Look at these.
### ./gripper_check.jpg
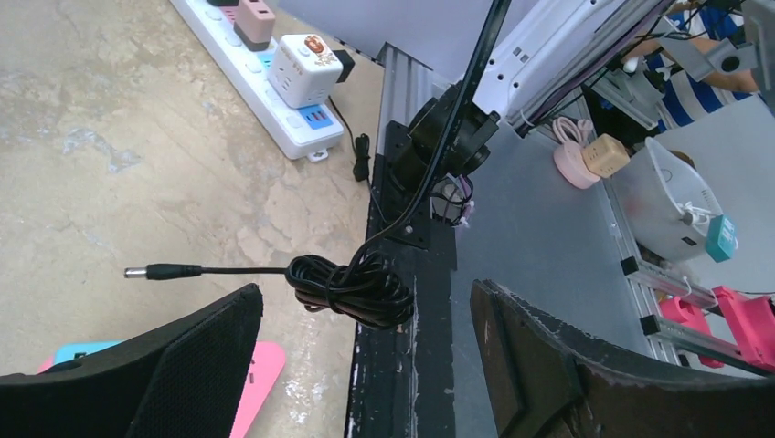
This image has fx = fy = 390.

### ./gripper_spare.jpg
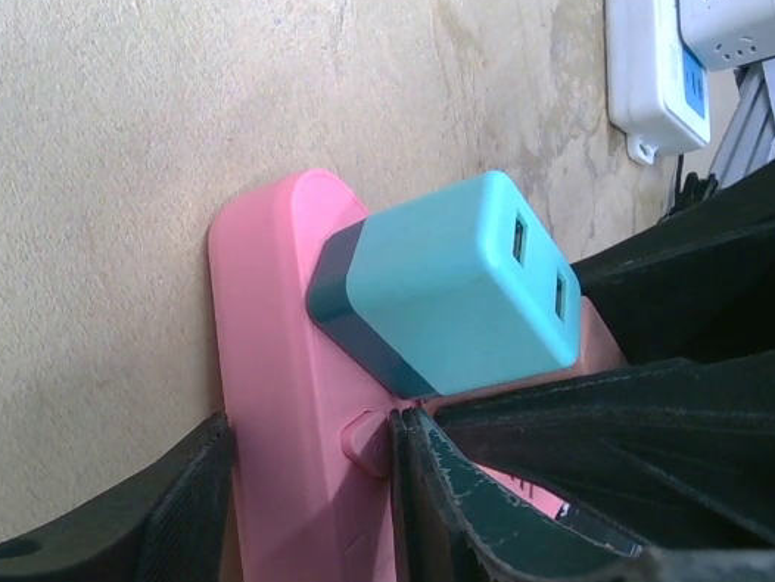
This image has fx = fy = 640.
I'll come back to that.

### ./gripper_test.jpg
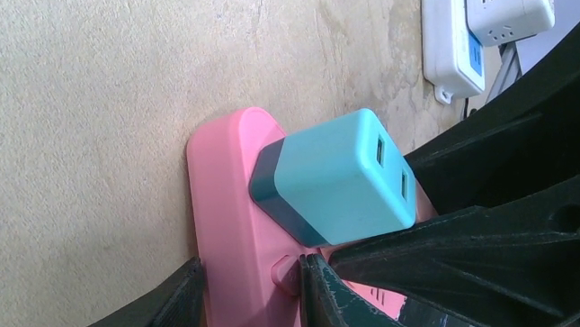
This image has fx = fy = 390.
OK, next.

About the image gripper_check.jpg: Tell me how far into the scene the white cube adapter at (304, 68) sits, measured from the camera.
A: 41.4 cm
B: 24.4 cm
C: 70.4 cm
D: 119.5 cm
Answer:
A: 41.4 cm
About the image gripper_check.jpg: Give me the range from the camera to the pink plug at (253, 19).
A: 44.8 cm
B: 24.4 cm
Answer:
A: 44.8 cm
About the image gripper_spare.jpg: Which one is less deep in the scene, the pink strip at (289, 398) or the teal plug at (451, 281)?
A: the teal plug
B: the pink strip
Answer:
A: the teal plug
